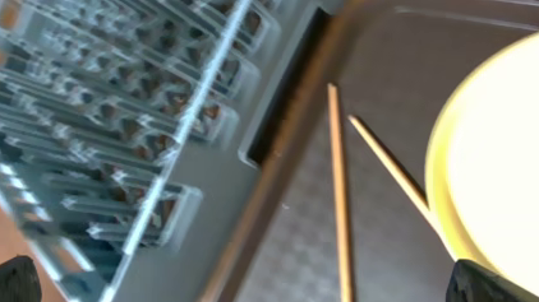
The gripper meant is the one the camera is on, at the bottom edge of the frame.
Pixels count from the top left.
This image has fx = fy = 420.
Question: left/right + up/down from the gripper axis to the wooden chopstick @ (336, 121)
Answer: right: 7.9cm, then down: 5.4cm

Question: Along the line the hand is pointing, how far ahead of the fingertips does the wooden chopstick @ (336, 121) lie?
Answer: 24.5cm

